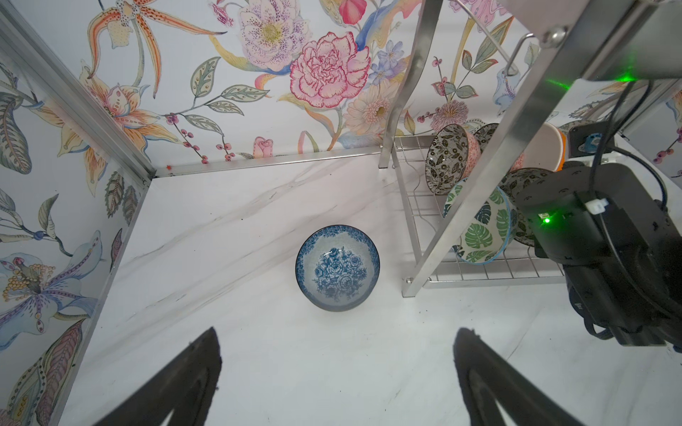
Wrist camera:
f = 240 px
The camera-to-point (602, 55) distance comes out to 109 millimetres.
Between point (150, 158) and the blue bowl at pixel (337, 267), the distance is 490 millimetres.
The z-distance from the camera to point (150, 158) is 539 millimetres.
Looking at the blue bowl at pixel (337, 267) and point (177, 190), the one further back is point (177, 190).
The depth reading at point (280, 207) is 475 millimetres.
